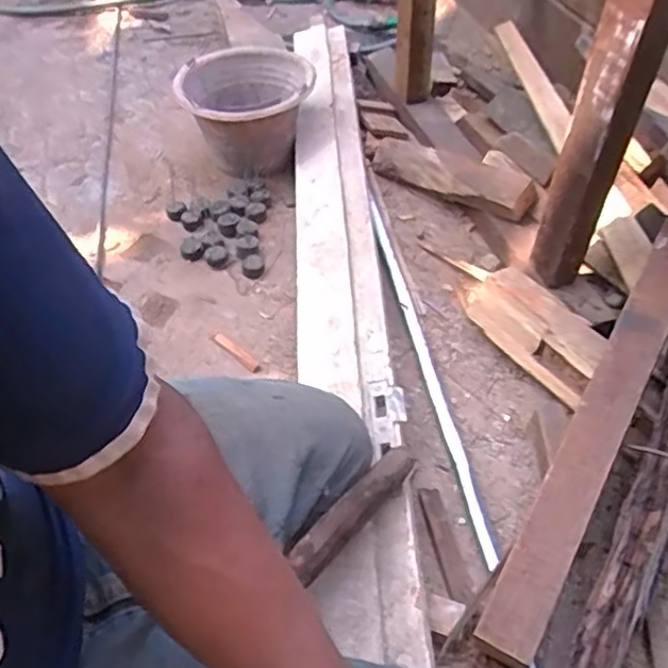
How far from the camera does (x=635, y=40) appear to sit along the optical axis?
70.6 cm

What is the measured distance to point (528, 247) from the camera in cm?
100.8

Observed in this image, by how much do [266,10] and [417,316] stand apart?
48.35 inches

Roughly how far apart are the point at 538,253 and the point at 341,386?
368 mm

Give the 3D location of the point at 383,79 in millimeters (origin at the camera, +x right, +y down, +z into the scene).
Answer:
(110, -566, 1490)

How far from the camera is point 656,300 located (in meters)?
0.782

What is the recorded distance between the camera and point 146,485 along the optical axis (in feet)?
1.101

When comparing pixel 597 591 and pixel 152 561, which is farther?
pixel 597 591

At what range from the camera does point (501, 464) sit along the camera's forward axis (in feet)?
2.708

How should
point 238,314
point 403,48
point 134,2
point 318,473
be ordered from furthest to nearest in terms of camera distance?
point 134,2 → point 403,48 → point 238,314 → point 318,473

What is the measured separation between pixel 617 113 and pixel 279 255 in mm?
540

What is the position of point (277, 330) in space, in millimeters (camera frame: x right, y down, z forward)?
(-83, -5, 981)

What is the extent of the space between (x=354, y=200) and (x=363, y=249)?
0.135m

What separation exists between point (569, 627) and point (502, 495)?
15.8 cm

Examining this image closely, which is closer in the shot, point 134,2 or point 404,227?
point 404,227

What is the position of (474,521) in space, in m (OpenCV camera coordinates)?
(0.161, 0.214, 0.765)

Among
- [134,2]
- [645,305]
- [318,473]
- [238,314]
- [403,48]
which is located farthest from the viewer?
[134,2]

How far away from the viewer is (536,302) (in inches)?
34.88

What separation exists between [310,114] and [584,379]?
731mm

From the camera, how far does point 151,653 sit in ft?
1.424

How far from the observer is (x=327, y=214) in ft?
3.526

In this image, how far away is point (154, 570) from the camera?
13.51 inches
